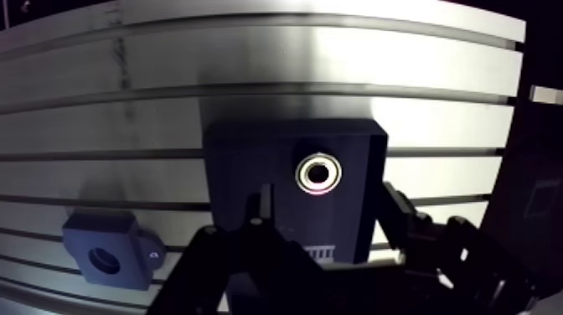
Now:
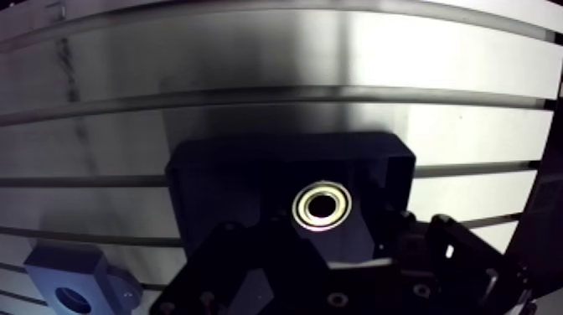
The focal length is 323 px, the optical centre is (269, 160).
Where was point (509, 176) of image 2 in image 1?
[476, 160]
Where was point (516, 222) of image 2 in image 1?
[486, 202]
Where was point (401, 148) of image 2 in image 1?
[377, 129]
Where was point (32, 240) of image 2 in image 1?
[69, 208]
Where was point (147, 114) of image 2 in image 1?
[186, 100]
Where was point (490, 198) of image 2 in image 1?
[460, 179]
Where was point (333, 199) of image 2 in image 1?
[327, 168]
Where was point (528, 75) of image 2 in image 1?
[489, 77]
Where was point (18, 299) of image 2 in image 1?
[44, 269]
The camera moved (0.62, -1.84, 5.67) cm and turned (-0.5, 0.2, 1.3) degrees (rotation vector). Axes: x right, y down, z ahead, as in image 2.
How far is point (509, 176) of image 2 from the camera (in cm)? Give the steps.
Match in image 1: (476, 160)
Lens distortion: too large to triangulate
Depth by eye ≈ 19.3 cm
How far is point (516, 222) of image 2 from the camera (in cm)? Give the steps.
Match in image 1: (486, 202)
Lens distortion: too large to triangulate
Depth by eye ≈ 21.4 cm
